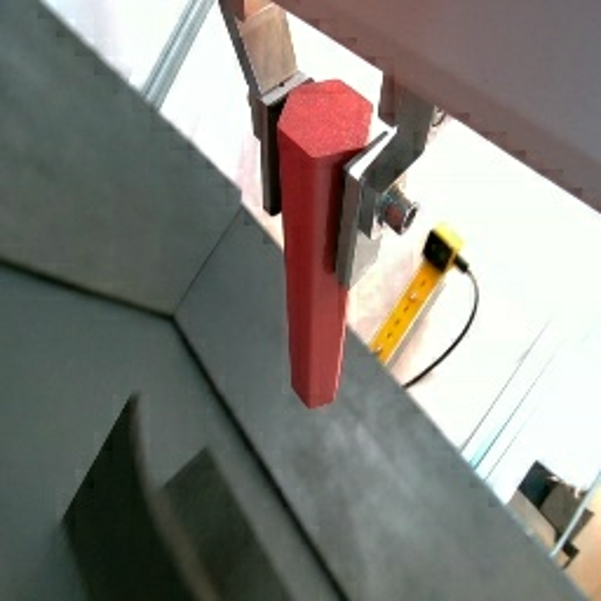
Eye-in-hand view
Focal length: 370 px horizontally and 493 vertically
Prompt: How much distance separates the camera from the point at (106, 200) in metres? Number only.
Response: 0.421

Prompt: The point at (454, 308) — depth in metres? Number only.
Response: 0.579

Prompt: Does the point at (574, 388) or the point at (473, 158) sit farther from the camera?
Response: point at (473, 158)

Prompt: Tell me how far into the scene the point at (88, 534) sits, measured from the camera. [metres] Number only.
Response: 0.207

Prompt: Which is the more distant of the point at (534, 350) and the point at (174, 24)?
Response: point at (174, 24)

